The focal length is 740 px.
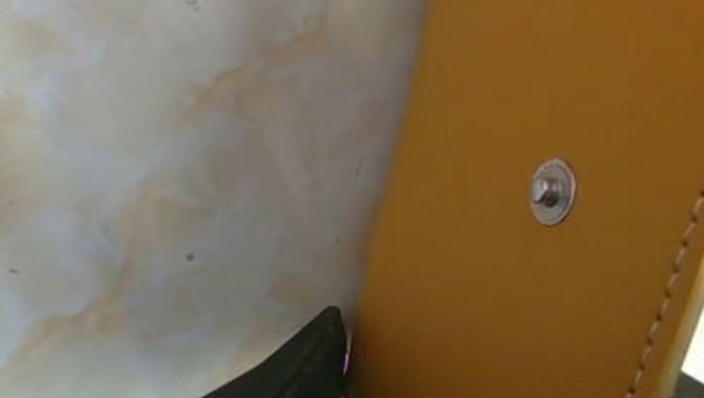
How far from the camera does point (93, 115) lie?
126 millimetres

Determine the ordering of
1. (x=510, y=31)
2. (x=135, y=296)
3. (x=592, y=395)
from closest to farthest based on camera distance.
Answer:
1. (x=592, y=395)
2. (x=510, y=31)
3. (x=135, y=296)

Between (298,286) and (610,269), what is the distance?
75mm

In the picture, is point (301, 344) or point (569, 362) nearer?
point (569, 362)

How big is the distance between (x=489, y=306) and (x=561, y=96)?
1.27 inches

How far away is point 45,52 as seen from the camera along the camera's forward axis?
0.12 m

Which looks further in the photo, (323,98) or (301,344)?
(323,98)

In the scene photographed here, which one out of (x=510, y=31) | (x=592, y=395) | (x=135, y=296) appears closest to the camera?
(x=592, y=395)

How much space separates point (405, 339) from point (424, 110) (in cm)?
4.1

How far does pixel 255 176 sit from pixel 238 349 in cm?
3.4

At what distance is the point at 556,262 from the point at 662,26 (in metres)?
0.03

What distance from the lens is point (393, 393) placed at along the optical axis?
12.8cm

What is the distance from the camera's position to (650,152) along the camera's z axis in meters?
0.09

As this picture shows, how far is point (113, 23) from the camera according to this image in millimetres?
124

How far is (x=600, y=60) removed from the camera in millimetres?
95

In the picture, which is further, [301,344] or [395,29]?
[395,29]

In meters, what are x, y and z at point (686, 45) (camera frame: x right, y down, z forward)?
(0.039, -0.018, 0.083)

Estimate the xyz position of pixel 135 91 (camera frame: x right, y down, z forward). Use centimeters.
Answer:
(-3.5, -1.7, 12.8)

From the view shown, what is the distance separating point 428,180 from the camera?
0.13 metres

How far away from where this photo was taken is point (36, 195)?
0.13 meters

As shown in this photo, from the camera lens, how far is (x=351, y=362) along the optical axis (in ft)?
0.47

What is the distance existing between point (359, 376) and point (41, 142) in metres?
0.07

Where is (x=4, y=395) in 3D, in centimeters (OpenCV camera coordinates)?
(-5.7, 3.3, 13.1)
